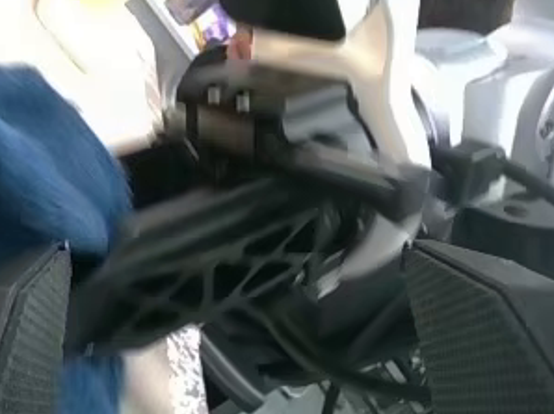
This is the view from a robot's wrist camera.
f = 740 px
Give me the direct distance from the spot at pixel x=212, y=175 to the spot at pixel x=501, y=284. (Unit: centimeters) 10.0
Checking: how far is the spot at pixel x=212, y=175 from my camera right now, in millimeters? 173
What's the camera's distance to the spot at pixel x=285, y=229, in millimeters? 158
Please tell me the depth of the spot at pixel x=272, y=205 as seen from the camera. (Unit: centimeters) 15.8
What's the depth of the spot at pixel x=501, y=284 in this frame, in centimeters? 8.3
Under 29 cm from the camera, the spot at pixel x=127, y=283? yes
